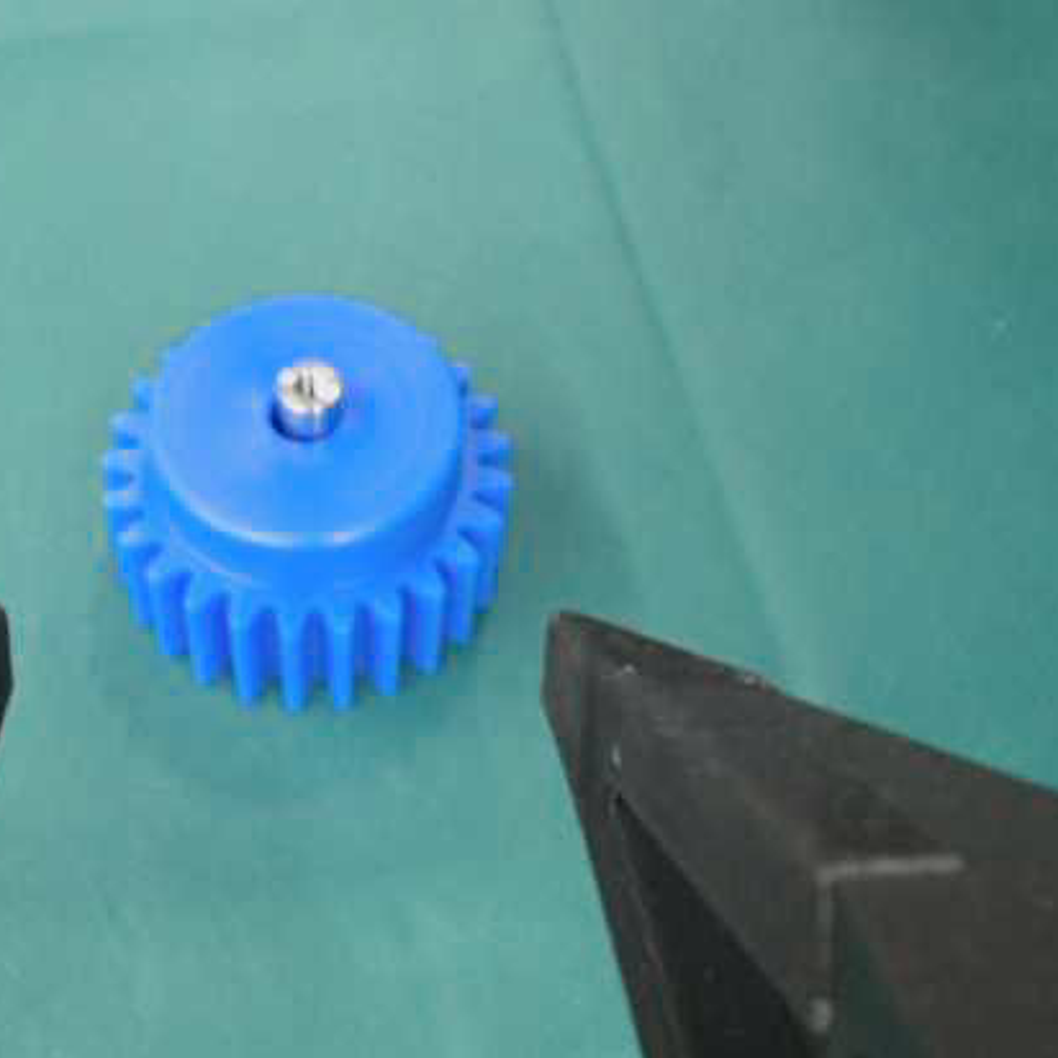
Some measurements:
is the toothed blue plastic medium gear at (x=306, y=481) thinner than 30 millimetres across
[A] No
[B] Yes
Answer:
A
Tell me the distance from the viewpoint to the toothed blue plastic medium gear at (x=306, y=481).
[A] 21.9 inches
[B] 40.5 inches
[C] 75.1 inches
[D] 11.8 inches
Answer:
D
